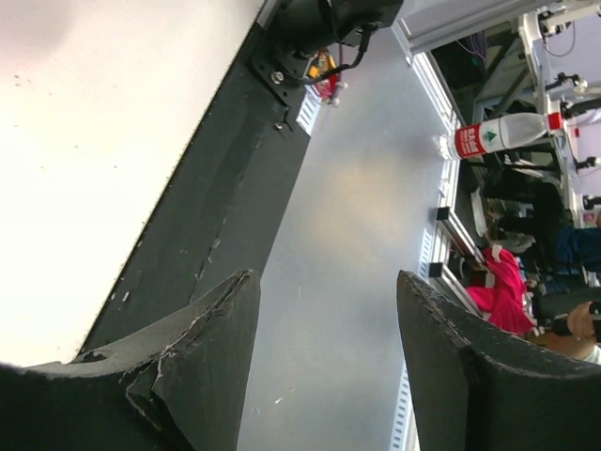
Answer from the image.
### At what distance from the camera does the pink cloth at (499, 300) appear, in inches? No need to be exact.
37 inches

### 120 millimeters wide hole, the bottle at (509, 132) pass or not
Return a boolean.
true

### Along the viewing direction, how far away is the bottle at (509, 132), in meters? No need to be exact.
0.80 meters

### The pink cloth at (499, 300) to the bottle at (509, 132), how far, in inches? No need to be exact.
15 inches

